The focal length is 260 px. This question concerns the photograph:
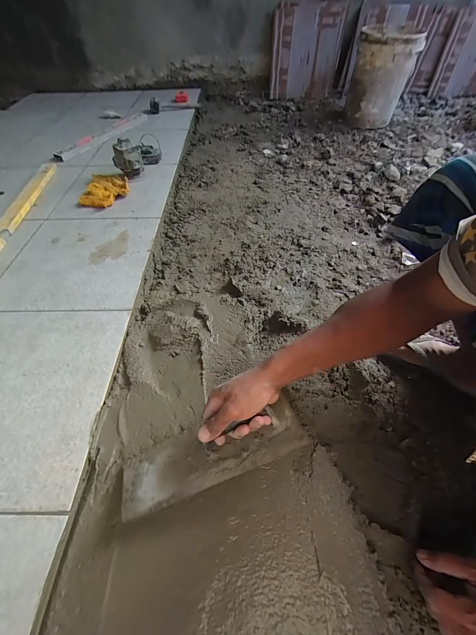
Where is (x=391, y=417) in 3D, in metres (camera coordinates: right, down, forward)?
(0.313, 0.204, 0.528)

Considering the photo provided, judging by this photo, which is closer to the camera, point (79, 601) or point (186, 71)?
point (79, 601)

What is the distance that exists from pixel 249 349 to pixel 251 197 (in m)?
0.701

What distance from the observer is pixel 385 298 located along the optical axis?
0.344m

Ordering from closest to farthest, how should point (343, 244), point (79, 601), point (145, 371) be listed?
point (79, 601) < point (145, 371) < point (343, 244)

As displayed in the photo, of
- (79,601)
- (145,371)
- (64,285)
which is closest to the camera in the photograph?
(79,601)

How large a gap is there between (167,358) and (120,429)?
16.3 centimetres

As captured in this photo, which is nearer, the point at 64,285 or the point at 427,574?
the point at 427,574

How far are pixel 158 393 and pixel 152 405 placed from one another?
0.086 ft

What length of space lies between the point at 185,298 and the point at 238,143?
3.661ft

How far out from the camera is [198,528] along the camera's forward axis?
0.393 metres

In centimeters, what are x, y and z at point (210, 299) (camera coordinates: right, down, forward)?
(-7.1, -4.7, 66.2)

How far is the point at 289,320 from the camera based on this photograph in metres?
0.608

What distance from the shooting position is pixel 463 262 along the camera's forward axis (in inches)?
10.32

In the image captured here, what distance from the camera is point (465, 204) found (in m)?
0.355

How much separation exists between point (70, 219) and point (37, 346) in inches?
21.15

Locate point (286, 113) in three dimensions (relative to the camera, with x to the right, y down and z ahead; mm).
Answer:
(294, -1244, 1576)

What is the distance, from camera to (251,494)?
0.415 meters

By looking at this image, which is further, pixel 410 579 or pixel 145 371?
pixel 145 371

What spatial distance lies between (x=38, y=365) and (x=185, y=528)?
1.477ft

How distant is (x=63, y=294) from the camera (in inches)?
27.11

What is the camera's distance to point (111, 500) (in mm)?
418

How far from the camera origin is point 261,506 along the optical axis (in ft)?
1.330
